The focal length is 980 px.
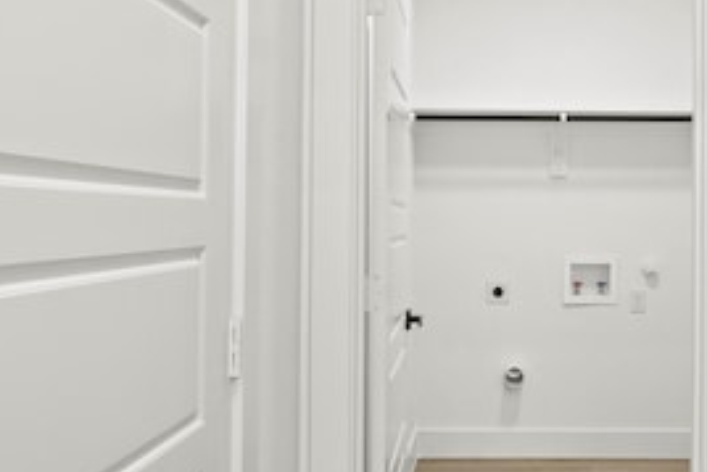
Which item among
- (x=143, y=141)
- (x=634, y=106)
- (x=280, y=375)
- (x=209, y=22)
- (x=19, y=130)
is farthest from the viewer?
(x=634, y=106)

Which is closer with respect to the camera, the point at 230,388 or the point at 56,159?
the point at 56,159

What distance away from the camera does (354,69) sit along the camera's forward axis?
7.52 ft

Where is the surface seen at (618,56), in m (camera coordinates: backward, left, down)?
(-4.79, -1.34, -0.91)

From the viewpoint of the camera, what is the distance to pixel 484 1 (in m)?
4.89

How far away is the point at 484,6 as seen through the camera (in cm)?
489

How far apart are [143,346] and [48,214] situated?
1.06 ft

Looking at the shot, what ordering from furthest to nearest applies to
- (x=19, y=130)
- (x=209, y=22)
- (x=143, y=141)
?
(x=209, y=22) > (x=143, y=141) > (x=19, y=130)

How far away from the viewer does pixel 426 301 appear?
4.95 m

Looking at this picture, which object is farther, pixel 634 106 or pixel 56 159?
pixel 634 106

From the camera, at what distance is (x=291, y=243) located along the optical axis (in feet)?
7.12

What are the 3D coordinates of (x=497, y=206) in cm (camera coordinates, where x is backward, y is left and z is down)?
(-491, -73, -15)

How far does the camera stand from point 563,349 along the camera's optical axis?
16.0 feet

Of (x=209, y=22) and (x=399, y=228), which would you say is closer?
(x=209, y=22)

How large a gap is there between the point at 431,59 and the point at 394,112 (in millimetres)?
1822

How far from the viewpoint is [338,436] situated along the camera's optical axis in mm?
2305

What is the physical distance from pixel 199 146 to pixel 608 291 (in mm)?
3606

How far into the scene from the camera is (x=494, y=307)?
493cm

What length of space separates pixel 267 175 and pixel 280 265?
211mm

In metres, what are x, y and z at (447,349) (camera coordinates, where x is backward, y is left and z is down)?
(-4.95, -0.48, 0.57)

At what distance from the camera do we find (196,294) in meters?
1.60

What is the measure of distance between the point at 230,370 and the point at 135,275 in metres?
0.45

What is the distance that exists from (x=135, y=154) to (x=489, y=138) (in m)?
3.70
